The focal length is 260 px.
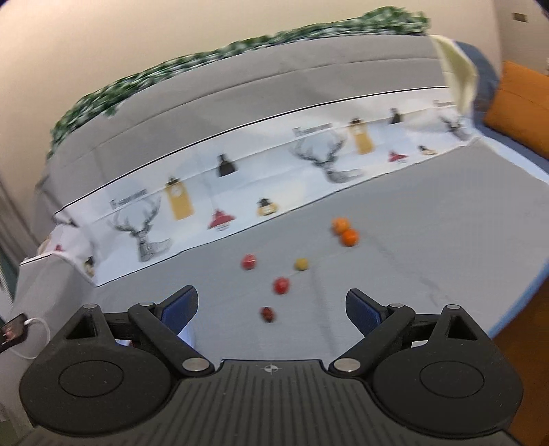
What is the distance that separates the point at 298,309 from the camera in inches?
18.05

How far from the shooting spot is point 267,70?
2.177ft

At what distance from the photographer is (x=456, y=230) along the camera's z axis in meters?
0.487

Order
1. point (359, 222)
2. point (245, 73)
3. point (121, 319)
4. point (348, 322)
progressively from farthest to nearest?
point (245, 73) > point (359, 222) > point (348, 322) > point (121, 319)

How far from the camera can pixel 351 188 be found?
71.1cm

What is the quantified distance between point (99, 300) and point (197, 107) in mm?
626

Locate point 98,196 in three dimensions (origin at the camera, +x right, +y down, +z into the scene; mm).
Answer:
(-549, -106, 669)

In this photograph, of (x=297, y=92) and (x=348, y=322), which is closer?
(x=348, y=322)

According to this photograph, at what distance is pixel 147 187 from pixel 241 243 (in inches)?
13.88

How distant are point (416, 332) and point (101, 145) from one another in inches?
33.98

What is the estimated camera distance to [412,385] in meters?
0.045

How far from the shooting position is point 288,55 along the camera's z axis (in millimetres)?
658

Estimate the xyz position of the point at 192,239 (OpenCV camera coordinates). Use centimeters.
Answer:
(-22.8, 2.7, 70.4)

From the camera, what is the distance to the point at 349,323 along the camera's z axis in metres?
0.404

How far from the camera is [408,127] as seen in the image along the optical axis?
786 mm

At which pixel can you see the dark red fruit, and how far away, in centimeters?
[268, 314], 45.0 centimeters

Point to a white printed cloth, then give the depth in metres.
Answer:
(240, 192), 0.755 metres

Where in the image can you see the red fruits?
(281, 285)

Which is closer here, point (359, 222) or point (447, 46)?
point (359, 222)

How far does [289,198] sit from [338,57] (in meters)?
0.503
